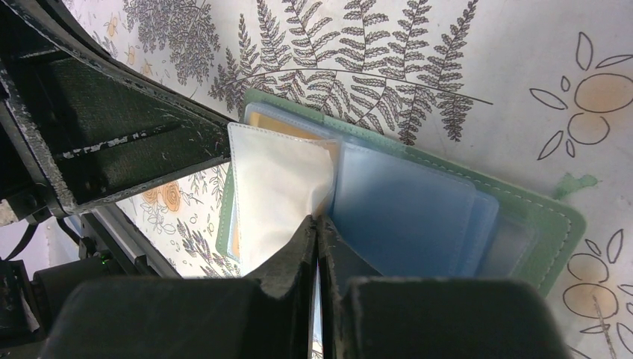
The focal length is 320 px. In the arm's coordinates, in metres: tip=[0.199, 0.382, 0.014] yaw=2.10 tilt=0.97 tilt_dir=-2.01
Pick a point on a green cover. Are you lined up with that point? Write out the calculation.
Green cover: at (557, 221)
Going straight down, the gripper lands at: (329, 219)
Error right in the picture ≈ 0.088 m
Error up in the picture ≈ 0.012 m
Picture right, in the arm's axes = (cos(yaw), sin(yaw)) = (cos(2.10), sin(2.10)) = (-0.505, 0.863)
Picture up, in the arm's axes = (-sin(yaw), cos(yaw)) = (-0.863, -0.505)
Move = error right × picture right + error up × picture up = 0.088 × (-0.505, 0.863) + 0.012 × (-0.863, -0.505) = (-0.055, 0.070) m
Goal = tip + move = (0.199, 0.382) + (-0.055, 0.070) = (0.144, 0.452) m
Distance to move = √((-0.055)² + 0.070²) = 0.089 m
Lined up (within 0.02 m)? 0.089 ≥ 0.02, so no
